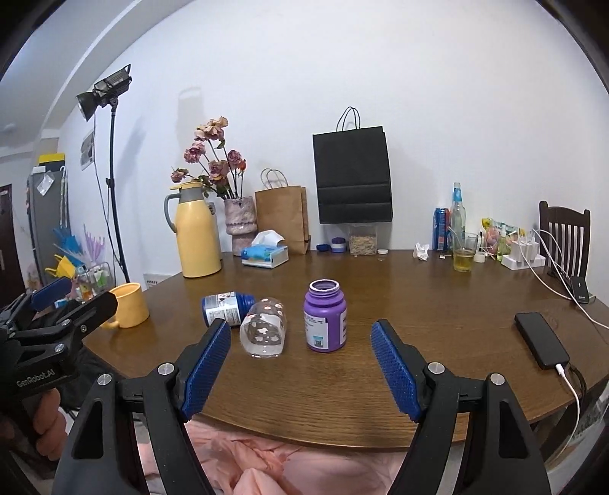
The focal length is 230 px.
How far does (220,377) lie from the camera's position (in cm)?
28.3

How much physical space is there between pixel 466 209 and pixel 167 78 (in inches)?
66.89

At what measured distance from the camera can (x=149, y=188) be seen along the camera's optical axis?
44.58 inches

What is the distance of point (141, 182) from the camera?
114.2cm

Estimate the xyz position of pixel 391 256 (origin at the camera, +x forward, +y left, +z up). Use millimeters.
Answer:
(780, -318, 7)

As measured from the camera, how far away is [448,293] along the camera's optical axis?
1.499 feet

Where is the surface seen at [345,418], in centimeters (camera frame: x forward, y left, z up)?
(20.7, -4.8, -17.3)

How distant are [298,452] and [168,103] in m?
1.534

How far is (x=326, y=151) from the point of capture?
735 millimetres

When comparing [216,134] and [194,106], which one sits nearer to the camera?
[216,134]

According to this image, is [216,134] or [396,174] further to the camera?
[396,174]

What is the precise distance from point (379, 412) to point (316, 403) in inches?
2.91

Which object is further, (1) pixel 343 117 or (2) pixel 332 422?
(1) pixel 343 117

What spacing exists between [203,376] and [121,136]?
6.003 feet

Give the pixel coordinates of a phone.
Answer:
(541, 345)

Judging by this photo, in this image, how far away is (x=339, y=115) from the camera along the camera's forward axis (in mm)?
777

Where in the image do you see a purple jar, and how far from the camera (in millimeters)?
[324,321], 312 millimeters

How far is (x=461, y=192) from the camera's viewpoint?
0.721m

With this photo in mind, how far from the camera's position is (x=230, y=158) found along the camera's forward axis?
760mm
